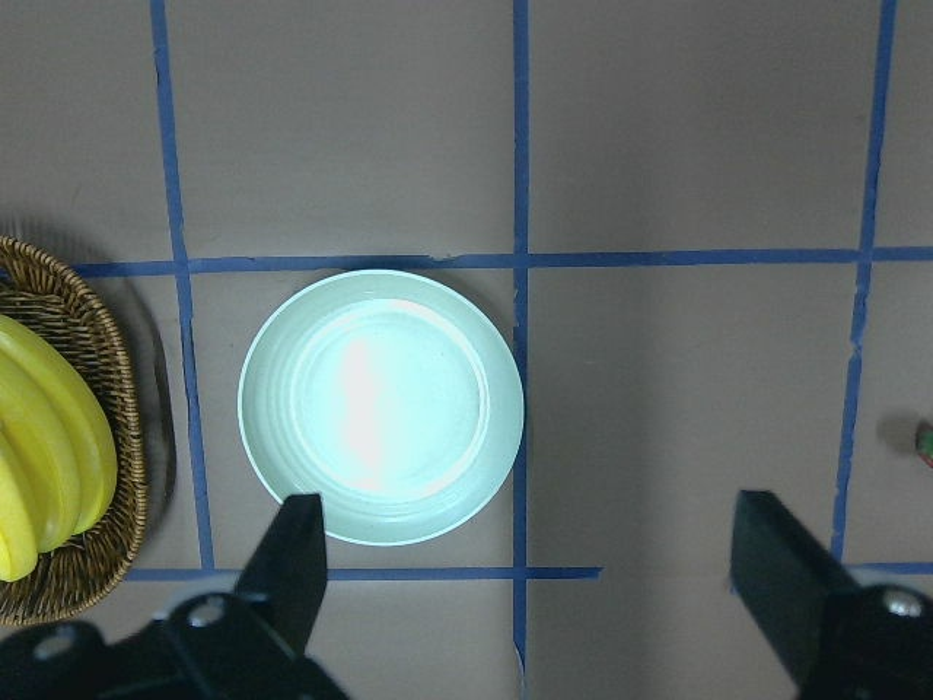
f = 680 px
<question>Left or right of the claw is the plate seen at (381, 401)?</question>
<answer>left</answer>
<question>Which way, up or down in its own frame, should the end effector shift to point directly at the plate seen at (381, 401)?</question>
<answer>Move down.</answer>
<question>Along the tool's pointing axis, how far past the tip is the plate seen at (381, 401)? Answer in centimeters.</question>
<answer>The plate seen at (381, 401) is 32.2cm ahead.</answer>
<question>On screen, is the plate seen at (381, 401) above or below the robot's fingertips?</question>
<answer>In the image, the plate seen at (381, 401) is above the robot's fingertips.</answer>
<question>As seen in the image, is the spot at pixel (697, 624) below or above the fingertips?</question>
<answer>The spot at pixel (697, 624) appears below the fingertips in the image.</answer>
